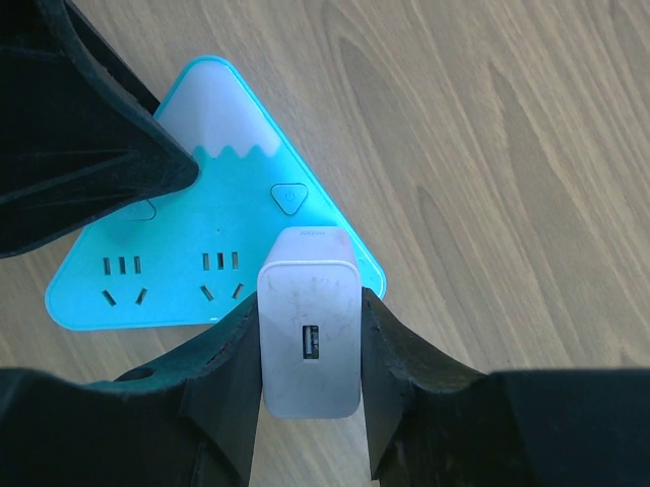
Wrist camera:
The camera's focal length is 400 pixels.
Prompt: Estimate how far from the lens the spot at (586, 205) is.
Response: Its depth is about 23.7 cm.

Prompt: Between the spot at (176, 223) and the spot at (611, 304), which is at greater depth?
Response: Looks like the spot at (611, 304).

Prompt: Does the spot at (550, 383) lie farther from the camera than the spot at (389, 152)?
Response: no

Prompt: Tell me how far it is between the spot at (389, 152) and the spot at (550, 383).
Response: approx 20.2 cm

